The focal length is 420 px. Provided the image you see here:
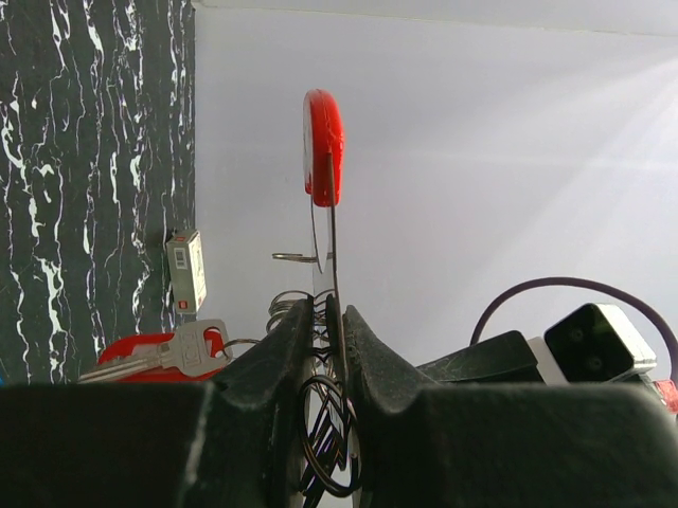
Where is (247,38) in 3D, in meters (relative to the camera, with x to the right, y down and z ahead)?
(-0.149, -0.388, 0.732)

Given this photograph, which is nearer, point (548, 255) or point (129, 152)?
point (129, 152)

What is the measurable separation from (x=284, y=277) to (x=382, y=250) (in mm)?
189

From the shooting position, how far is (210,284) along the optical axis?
2.517 ft

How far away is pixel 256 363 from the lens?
87mm

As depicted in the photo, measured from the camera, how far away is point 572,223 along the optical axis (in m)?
0.768

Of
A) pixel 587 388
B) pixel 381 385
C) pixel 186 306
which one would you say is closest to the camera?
pixel 587 388

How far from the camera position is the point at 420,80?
2.452 feet

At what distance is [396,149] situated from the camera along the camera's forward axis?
75.4cm

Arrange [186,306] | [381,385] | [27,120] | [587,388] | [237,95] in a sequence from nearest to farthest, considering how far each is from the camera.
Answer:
[587,388] < [381,385] < [27,120] < [186,306] < [237,95]

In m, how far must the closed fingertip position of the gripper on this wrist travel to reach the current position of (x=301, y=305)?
0.017

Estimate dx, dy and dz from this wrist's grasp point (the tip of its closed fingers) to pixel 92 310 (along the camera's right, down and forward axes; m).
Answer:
(-0.221, 0.031, 0.235)

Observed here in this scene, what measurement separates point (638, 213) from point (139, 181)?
848 millimetres

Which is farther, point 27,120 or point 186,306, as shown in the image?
point 186,306

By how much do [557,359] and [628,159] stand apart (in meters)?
0.701

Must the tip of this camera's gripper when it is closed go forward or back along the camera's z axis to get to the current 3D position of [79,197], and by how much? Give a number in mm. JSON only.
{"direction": "forward", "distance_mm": 212}

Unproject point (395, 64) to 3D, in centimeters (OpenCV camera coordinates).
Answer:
(11.6, -34.8, 74.5)

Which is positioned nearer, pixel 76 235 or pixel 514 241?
pixel 76 235

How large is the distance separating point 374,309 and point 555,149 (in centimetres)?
44.6

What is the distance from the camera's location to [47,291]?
318 mm

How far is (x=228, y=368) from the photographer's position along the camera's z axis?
8.6 centimetres

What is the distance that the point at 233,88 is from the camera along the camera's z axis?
73.6cm

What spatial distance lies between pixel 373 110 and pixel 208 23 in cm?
32.9

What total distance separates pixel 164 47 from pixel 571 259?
2.512 ft

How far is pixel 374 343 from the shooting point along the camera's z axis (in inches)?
3.95

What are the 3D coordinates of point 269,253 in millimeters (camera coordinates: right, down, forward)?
(-113, -6, 766)

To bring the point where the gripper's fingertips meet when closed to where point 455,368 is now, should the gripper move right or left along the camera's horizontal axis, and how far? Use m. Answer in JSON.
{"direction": "right", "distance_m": 0.068}
